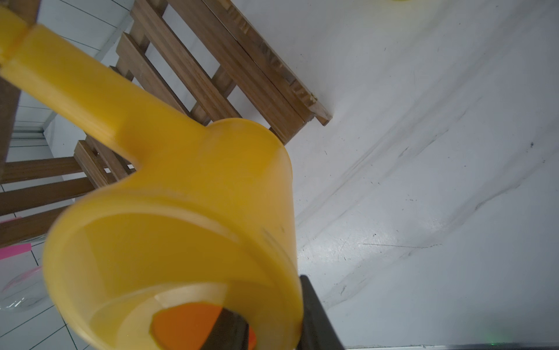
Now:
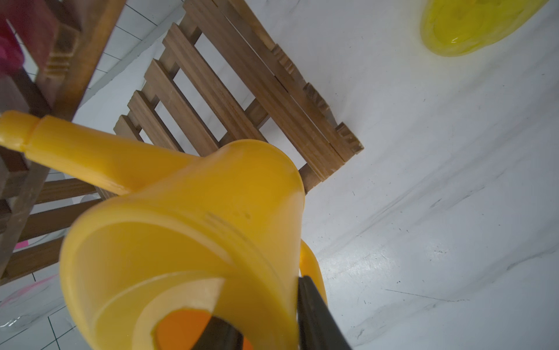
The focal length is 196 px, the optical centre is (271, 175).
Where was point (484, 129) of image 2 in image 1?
[444, 71]
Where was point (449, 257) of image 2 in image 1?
[419, 204]
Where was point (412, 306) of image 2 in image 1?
[389, 257]
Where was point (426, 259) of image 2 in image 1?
[398, 209]
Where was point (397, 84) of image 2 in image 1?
[357, 37]
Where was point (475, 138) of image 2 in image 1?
[436, 81]
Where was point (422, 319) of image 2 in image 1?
[399, 269]
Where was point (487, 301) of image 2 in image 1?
[458, 242]
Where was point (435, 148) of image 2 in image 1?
[399, 96]
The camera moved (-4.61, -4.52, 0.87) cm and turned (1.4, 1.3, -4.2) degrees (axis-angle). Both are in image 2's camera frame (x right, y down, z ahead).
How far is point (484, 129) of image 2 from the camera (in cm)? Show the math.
In image 1: (444, 71)
Lens distortion: small, but non-square pixels can throw off triangulation
Depth ≈ 24.0 cm
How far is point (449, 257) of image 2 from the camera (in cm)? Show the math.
In image 1: (419, 204)
Lens distortion: small, but non-square pixels can throw off triangulation
Depth ≈ 26.8 cm
